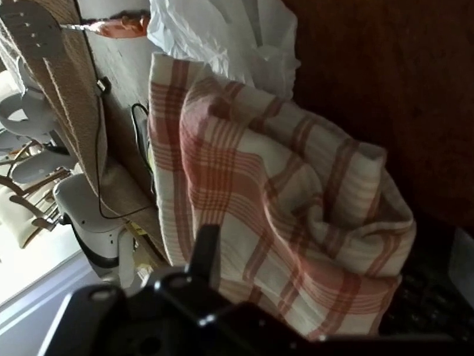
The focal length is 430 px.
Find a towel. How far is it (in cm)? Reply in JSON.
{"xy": [263, 171], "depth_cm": 22.1}
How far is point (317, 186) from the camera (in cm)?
22.8
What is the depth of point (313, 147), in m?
0.229
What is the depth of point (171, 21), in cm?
28.6
